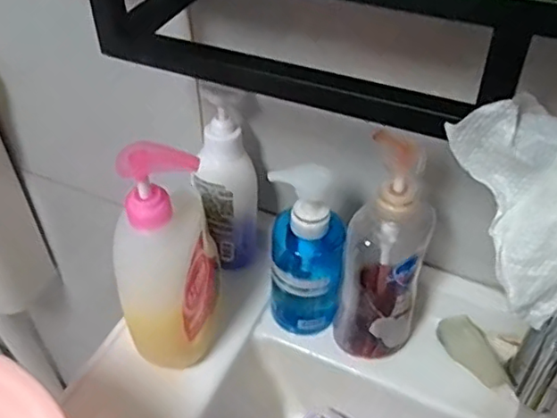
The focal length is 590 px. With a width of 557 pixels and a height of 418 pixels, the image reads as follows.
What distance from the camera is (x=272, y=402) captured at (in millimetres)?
648

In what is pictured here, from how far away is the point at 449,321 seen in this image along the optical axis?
23.61 inches

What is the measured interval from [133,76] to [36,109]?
0.474 ft

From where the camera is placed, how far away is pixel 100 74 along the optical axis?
2.709ft

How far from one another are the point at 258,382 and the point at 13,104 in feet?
1.67

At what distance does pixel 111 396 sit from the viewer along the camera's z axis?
55.0 cm

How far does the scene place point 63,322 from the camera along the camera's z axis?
1048 mm

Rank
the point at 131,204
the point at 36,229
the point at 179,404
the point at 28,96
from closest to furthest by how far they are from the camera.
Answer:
the point at 131,204
the point at 179,404
the point at 28,96
the point at 36,229

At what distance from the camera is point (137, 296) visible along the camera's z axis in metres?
0.50

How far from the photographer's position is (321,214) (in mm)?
530

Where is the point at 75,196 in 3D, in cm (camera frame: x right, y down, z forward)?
(-32.5, -2.1, 94.1)

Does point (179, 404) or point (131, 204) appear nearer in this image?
point (131, 204)

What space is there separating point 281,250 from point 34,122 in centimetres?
47.9

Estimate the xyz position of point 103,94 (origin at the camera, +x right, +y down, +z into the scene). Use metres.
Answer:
(-0.253, -0.165, 0.848)

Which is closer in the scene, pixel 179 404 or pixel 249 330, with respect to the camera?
pixel 179 404

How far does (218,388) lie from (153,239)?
183 mm

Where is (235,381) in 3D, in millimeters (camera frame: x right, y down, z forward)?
(-44, 173, 594)

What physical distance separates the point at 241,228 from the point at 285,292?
8.4 centimetres

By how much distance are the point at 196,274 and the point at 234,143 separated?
0.14m

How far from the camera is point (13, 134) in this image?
85.0cm

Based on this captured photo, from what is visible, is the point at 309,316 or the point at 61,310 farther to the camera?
the point at 61,310

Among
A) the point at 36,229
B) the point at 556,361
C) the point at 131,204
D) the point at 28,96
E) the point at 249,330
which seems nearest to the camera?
the point at 556,361

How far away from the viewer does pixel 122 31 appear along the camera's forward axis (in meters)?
0.45
